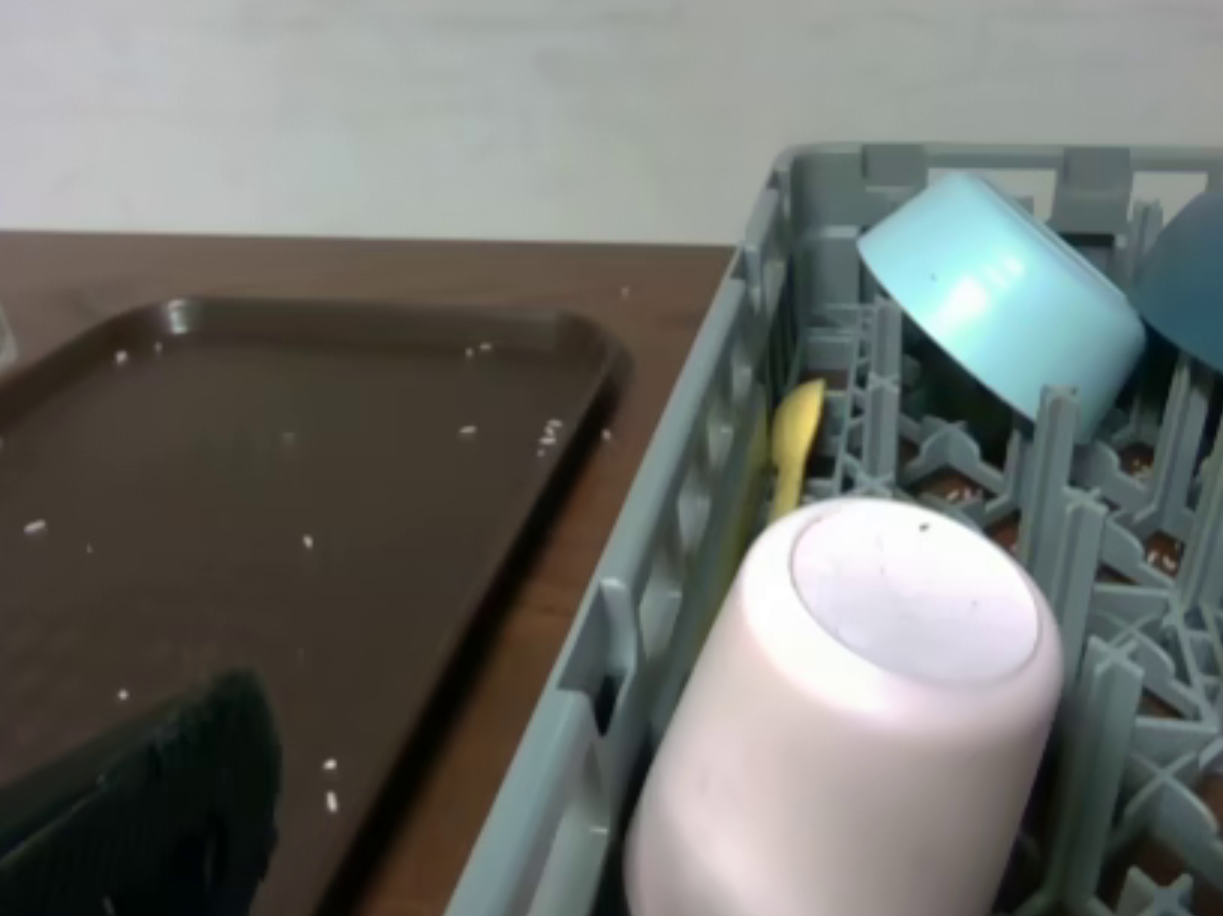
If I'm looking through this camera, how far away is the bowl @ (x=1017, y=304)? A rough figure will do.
Approx. 330 millimeters
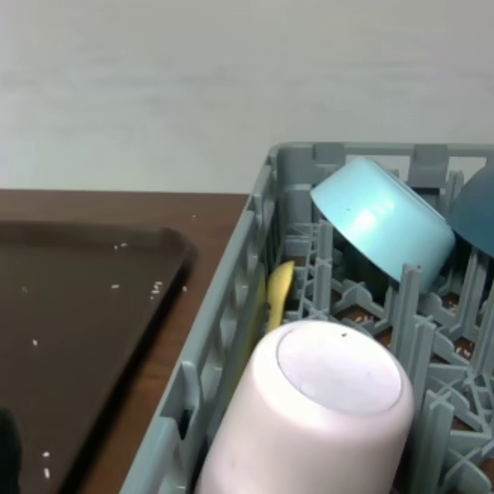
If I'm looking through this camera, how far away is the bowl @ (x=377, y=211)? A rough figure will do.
Approx. 333 millimeters
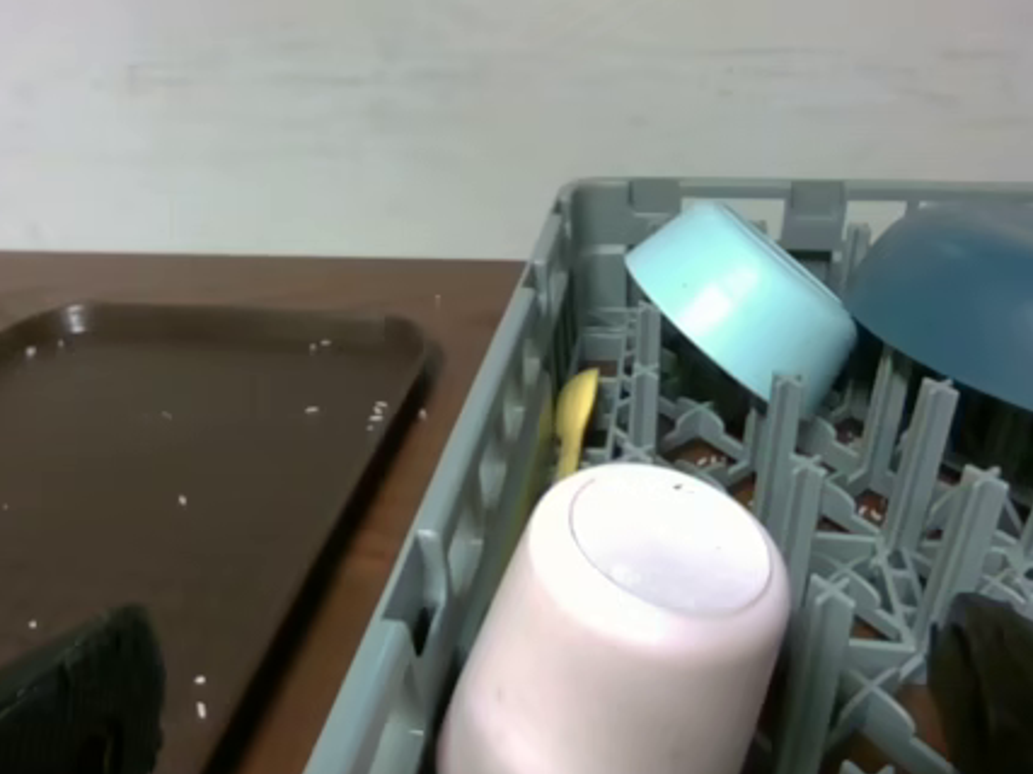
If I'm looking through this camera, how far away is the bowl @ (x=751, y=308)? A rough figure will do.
Approx. 330 millimeters
